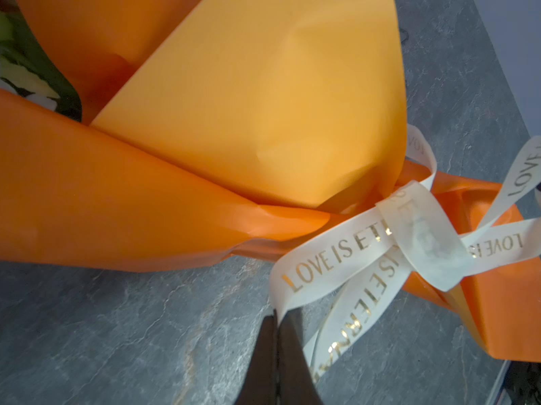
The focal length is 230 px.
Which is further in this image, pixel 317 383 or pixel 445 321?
pixel 445 321

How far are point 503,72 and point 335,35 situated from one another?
511mm

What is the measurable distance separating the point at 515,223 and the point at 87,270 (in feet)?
0.924

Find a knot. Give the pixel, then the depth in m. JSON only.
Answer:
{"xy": [425, 245], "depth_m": 0.115}

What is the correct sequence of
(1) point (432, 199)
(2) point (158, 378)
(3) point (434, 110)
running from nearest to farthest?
(1) point (432, 199) → (2) point (158, 378) → (3) point (434, 110)

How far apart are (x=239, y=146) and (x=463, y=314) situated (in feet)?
0.604

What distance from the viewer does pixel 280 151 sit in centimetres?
10.7

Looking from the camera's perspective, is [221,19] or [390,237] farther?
[390,237]

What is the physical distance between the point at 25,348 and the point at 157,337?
6.6 centimetres

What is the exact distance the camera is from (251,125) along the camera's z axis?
0.097m

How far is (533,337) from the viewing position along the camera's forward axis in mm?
163

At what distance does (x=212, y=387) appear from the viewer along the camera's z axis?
0.163 m

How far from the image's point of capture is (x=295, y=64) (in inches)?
3.36

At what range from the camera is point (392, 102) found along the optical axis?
102 millimetres

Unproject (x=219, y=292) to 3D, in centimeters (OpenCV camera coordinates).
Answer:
(-3.8, 6.2, 17.1)

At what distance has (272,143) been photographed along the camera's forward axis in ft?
0.340

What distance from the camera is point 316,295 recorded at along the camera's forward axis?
0.330 feet

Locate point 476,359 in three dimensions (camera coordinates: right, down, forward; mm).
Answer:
(247, 177, 275)
